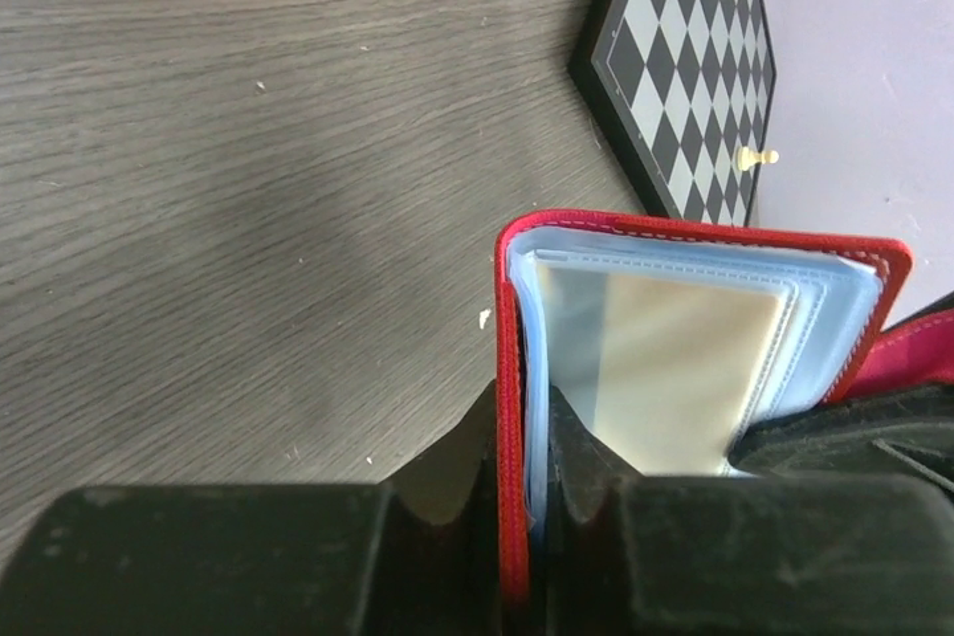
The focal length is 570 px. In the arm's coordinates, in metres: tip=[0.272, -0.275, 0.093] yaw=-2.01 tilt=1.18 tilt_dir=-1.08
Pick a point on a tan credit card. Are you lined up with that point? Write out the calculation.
Tan credit card: at (685, 365)
Spot straight below the gripper: (328, 367)
Error right in the picture ≈ 0.014 m
Error up in the picture ≈ 0.008 m
Picture right, in the arm's axes = (cos(yaw), sin(yaw)) = (cos(-2.01), sin(-2.01)) = (-0.425, -0.905)
Picture up, in the arm's axes = (-sin(yaw), cos(yaw)) = (0.905, -0.425)
Move = error right · picture right + error up · picture up = 0.014 · (-0.425, -0.905) + 0.008 · (0.905, -0.425) = (0.001, -0.016) m
New position = tip + move = (0.272, -0.275) + (0.001, -0.016) = (0.273, -0.291) m
Length of the move = √(0.001² + (-0.016)²) = 0.016 m
Lined up (within 0.02 m)? 0.016 < 0.02, so yes
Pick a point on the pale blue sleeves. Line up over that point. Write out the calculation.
Pale blue sleeves: at (550, 285)
Spot straight below the gripper: (328, 367)
Error right in the picture ≈ -0.012 m (as if seen from straight overhead; perspective puts the point's pixel right of the landing spot)
Error up in the picture ≈ 0.026 m
Picture right, in the arm's axes = (cos(yaw), sin(yaw)) = (cos(-2.01), sin(-2.01)) = (-0.425, -0.905)
Picture up, in the arm's axes = (-sin(yaw), cos(yaw)) = (0.905, -0.425)
Move = error right · picture right + error up · picture up = -0.012 · (-0.425, -0.905) + 0.026 · (0.905, -0.425) = (0.029, 0.000) m
New position = tip + move = (0.272, -0.275) + (0.029, 0.000) = (0.301, -0.275) m
Length of the move = √(0.029² + 0.000²) = 0.029 m
Lined up before moving (within 0.02 m)? 0.029 ≥ 0.02, so no
